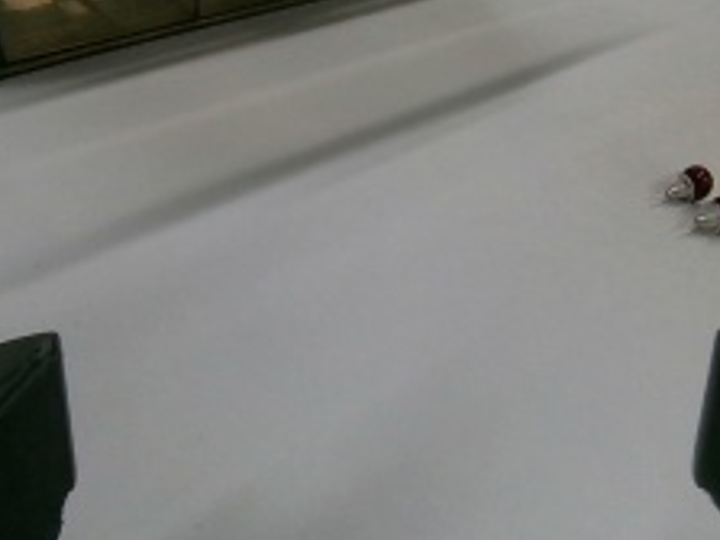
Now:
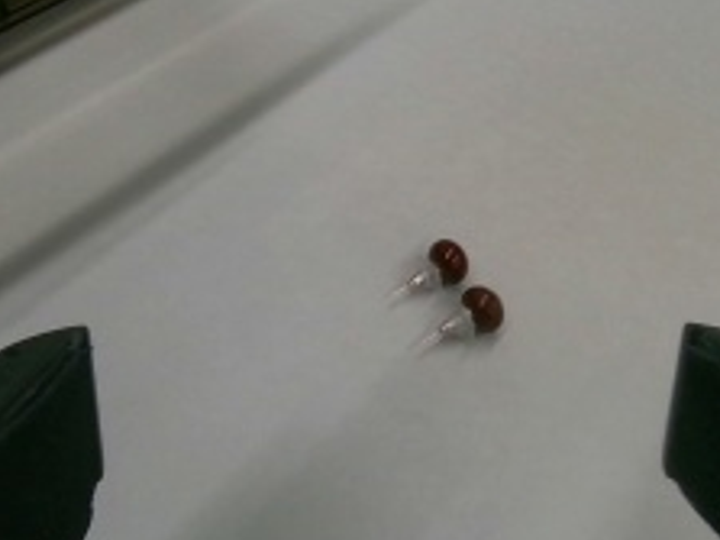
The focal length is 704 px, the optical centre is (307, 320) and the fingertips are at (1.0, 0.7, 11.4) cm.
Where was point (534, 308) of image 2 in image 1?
out of view
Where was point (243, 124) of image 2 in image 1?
[516, 87]
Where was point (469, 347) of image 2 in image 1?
[716, 237]
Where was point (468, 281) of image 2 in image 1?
[714, 194]
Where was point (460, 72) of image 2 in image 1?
[685, 79]
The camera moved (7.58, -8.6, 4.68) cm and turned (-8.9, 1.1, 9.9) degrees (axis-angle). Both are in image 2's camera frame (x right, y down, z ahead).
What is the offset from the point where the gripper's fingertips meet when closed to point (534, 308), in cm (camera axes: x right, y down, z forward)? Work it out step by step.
In image 1: out of view, so can't triangulate
Depth by eye ≈ 17.2 cm
Right of the camera = (x − centre x) × depth / focal length = (534 − 307) × 17.2 / 704 = 5.5 cm
Down from the camera = (y − centre y) × depth / focal length = (308 − 320) × 17.2 / 704 = -0.3 cm
From the fingertips = (right, down, depth) − fingertips = (5.5, -0.3, 17.2) − (1.0, 0.7, 11.4) = (4.5, -1.0, 5.8) cm
Between the fingers? no
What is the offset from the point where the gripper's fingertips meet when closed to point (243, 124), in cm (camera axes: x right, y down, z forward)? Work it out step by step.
In image 1: (516, 87)
Lens distortion: small
Without the rotation = (516, 87) rotated by (8.9, -1.1, -9.9) degrees = (460, -75)
Disparity in x = 460 − 243 = 217 px
Pixels from centre = 460 − 307 = 153 px
Depth = (focal length × move right − pixels from centre × move ahead) / disparity = (704 × 7.58 − 153 × 4.68) / 217 = (5336.32 − 716.04) / 217 = 4620.28 / 217 = 21.3 cm
Right of the camera = (x − centre x) × depth / focal length = (243 − 307) × 21.3 / 704 = -1.9 cm
Down from the camera = (y − centre y) × depth / focal length = (124 − 320) × 21.3 / 704 = -5.9 cm
From the fingertips = (right, down, depth) − fingertips = (-1.9, -5.9, 21.3) − (1.0, 0.7, 11.4) = (-2.9, -6.6, 9.9) cm
Between the fingers? no
